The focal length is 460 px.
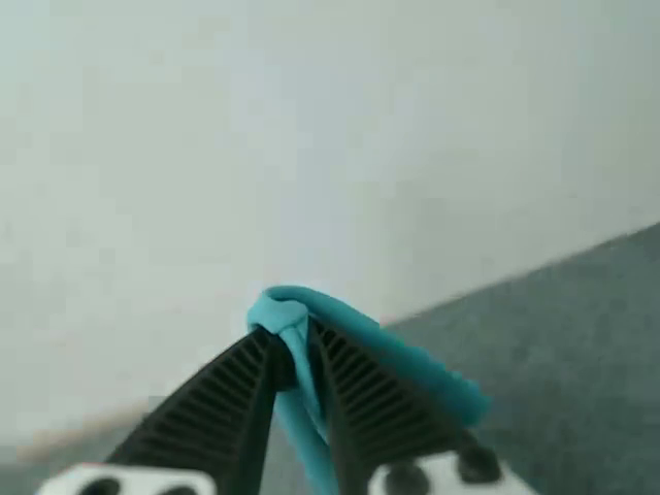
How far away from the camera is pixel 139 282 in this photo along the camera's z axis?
472 millimetres

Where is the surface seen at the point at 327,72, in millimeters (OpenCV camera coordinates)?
(0, -150, 398)

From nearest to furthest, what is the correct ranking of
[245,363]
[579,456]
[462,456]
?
[462,456] → [245,363] → [579,456]

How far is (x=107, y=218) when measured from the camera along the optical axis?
16.80 inches

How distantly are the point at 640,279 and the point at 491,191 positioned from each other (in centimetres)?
18.7

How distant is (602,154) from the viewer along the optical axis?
49.5cm

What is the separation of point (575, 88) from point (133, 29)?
0.399 meters

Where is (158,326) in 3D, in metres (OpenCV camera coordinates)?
(-0.185, 0.085, 0.508)

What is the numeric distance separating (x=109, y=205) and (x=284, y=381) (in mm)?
359

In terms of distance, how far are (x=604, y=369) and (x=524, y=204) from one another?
0.183 m

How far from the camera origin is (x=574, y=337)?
1.546 ft

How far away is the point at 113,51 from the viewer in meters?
0.357

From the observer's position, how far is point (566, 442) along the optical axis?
397mm

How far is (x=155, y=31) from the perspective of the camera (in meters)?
0.357

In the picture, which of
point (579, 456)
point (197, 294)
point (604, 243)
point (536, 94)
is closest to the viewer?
point (579, 456)

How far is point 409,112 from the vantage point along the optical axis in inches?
17.00

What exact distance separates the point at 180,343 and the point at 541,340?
1.277ft

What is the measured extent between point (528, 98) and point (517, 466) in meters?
0.334

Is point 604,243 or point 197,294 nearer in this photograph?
point 197,294

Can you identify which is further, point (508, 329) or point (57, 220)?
point (508, 329)

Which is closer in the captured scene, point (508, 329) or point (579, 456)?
point (579, 456)

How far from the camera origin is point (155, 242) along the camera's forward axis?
1.478ft

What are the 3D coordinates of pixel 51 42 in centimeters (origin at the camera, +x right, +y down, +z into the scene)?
(-20.5, -15.2, 34.5)
